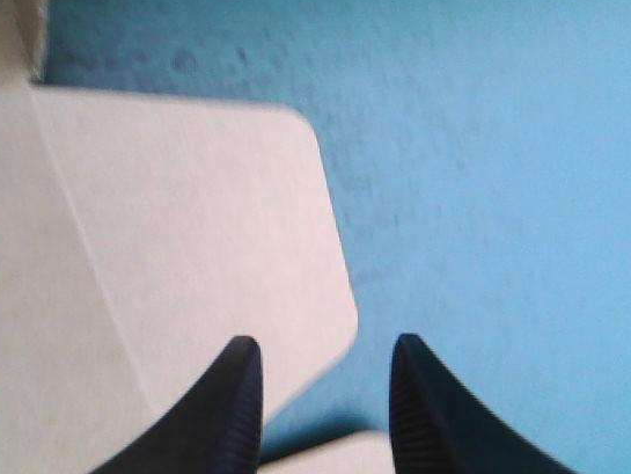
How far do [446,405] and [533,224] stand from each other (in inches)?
9.36

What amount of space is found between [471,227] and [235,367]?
0.704ft

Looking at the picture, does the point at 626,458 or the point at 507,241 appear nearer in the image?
the point at 507,241

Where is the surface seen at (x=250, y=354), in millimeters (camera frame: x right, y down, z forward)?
(-12, 22, 110)

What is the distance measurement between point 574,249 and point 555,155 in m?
0.05

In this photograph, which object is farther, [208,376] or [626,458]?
[626,458]

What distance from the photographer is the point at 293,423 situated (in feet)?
0.88

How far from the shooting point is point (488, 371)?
305mm

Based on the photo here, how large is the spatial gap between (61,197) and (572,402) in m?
0.29

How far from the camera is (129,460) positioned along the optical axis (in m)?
0.07

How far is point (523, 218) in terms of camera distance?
0.993 feet

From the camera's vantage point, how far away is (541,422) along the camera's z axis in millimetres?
321

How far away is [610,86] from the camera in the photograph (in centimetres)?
31.1

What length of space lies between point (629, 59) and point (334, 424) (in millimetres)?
250

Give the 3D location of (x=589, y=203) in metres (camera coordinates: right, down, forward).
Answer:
(0.151, -0.019, 0.317)

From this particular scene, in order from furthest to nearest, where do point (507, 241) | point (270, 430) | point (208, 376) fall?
point (507, 241) → point (270, 430) → point (208, 376)

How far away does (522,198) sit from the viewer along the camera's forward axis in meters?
0.30

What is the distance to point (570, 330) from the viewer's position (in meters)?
0.32

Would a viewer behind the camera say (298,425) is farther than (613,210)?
No

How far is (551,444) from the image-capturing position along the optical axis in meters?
0.32

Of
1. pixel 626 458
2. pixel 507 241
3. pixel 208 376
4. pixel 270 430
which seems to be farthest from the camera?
pixel 626 458

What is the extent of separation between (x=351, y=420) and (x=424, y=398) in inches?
7.75

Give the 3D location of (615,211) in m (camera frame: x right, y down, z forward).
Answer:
(0.168, -0.014, 0.322)
